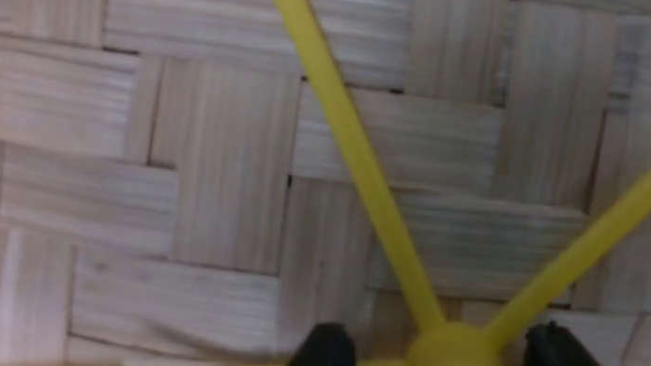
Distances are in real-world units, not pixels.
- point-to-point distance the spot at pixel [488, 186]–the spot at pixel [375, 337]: 3 centimetres
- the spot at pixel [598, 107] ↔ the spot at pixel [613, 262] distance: 2 centimetres
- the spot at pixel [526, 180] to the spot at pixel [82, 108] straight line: 6 centimetres
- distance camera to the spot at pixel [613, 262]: 12 centimetres
